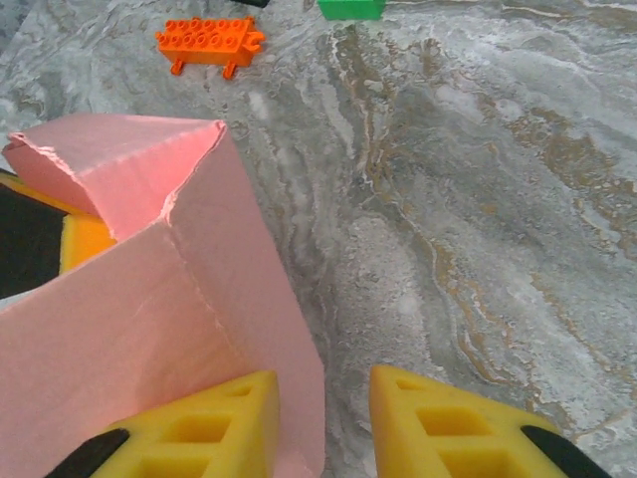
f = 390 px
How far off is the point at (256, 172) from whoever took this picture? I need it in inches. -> Approximately 11.9 inches.
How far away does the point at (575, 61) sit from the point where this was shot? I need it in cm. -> The camera is 23.2 centimetres from the point at (575, 61).
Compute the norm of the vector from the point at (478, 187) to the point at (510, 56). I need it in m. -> 0.092 metres
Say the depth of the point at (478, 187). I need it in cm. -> Looks like 23.5 centimetres.
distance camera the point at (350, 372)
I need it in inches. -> I'd estimate 9.3 inches.
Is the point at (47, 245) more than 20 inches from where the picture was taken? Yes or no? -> No.
